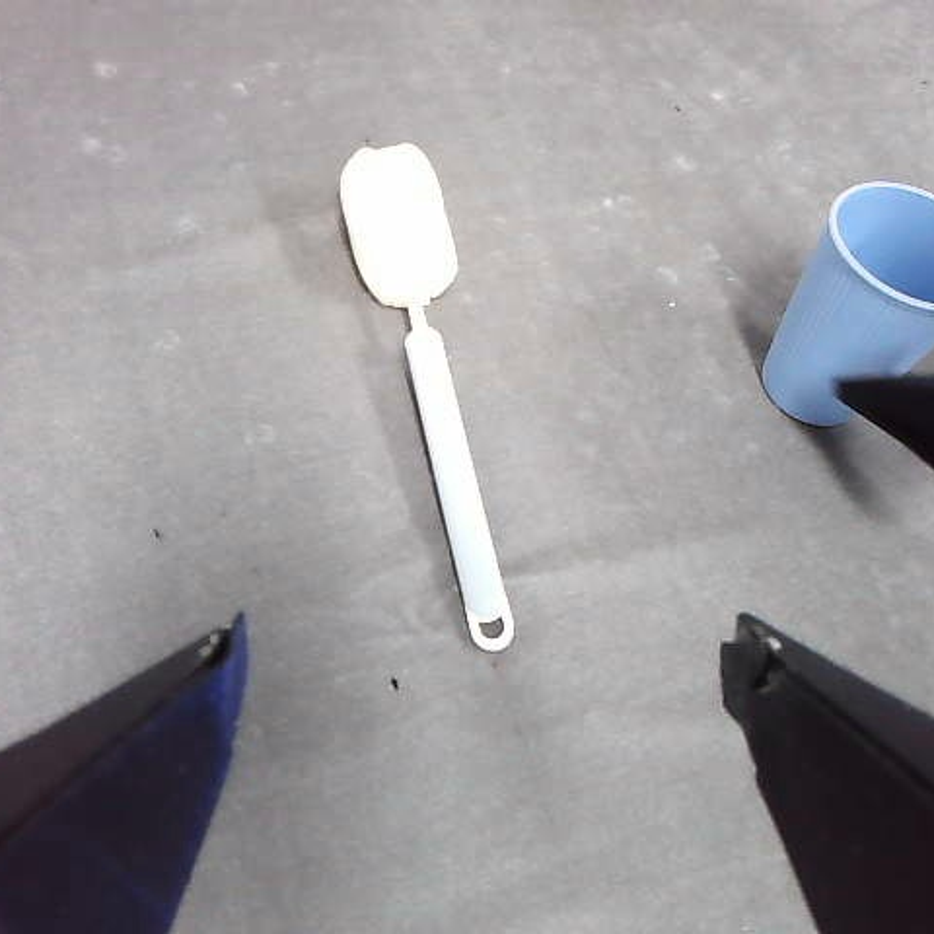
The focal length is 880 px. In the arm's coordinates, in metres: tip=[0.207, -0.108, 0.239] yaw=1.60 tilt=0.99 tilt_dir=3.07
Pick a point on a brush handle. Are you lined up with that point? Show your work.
Brush handle: at (467, 530)
Spot straight below the gripper: (394, 918)
Error right in the image: about 0.022 m
Error up in the image: about 0.153 m
Image right, in the arm's axes = (cos(yaw), sin(yaw)) = (cos(1.60), sin(1.60)) = (-0.029, 1.000)
Image up, in the arm's axes = (-sin(yaw), cos(yaw)) = (-1.000, -0.029)
Move = error right * image right + error up * image up = 0.022 * (-0.029, 1.000) + 0.153 * (-1.000, -0.029) = (-0.154, 0.018) m
Target = tip + move = (0.207, -0.108) + (-0.154, 0.018) = (0.053, -0.090) m
Distance to move = sqrt((-0.154)^2 + 0.018^2) = 0.155 m
Lined up (within 0.02 m)? 0.155 >= 0.02, so no
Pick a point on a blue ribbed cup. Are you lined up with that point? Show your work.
Blue ribbed cup: at (899, 267)
Spot straight below the gripper: (394, 918)
Error right in the image: about 0.229 m
Error up in the image: about 0.283 m
Image right, in the arm's axes = (cos(yaw), sin(yaw)) = (cos(1.60), sin(1.60)) = (-0.029, 1.000)
Image up, in the arm's axes = (-sin(yaw), cos(yaw)) = (-1.000, -0.029)
Move = error right * image right + error up * image up = 0.229 * (-0.029, 1.000) + 0.283 * (-1.000, -0.029) = (-0.290, 0.221) m
Target = tip + move = (0.207, -0.108) + (-0.290, 0.221) = (-0.083, 0.113) m
Distance to move = sqrt((-0.290)^2 + 0.221^2) = 0.365 m
Lined up (within 0.02 m)? 0.365 >= 0.02, so no
